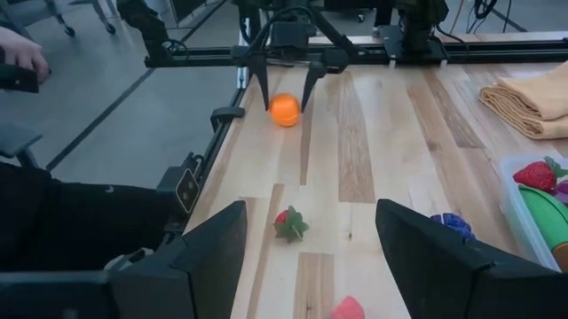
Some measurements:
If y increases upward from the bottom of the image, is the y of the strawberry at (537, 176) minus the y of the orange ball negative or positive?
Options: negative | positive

negative

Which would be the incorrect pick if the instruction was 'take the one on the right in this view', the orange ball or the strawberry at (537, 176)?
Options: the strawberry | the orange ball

the orange ball

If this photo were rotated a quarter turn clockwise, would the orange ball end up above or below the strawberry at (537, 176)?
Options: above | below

above

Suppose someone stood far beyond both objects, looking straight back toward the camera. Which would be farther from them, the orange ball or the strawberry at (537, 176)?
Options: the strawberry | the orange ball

the strawberry

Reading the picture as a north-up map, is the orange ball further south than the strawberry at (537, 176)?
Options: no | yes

no

